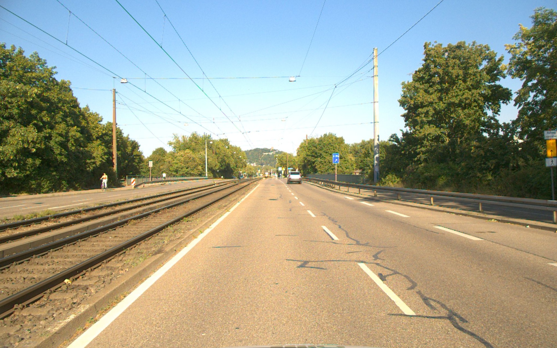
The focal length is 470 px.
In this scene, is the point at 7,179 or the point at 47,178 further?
the point at 47,178

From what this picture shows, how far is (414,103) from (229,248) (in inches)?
1078

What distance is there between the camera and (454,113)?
33580 millimetres

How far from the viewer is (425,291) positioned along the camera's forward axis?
20.4 ft

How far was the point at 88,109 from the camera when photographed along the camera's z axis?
59809 mm

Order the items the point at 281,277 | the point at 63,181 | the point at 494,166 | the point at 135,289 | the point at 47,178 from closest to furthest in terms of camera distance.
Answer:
the point at 135,289, the point at 281,277, the point at 494,166, the point at 47,178, the point at 63,181

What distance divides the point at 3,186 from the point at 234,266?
3654 centimetres

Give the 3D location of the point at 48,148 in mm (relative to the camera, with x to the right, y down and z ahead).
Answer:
(-20901, -1899, 41665)

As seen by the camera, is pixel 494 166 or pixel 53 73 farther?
pixel 53 73

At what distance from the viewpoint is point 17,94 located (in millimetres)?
37894

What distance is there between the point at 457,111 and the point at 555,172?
13.9 metres

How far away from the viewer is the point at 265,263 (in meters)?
8.02

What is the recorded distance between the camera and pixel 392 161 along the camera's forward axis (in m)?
40.0

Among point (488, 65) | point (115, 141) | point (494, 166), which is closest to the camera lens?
point (494, 166)

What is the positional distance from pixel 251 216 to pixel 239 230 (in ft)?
13.3

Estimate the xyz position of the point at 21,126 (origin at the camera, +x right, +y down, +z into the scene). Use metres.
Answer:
(-21.81, -3.55, 38.97)

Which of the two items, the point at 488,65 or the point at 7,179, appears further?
the point at 7,179

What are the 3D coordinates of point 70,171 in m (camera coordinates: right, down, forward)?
(-20.93, 0.07, 46.19)

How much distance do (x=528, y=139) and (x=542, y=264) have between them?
1776cm

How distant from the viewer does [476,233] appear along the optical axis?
12.3 metres

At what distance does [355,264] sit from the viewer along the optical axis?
7952mm

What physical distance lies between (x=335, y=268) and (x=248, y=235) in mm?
4388

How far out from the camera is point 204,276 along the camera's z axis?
6984 millimetres
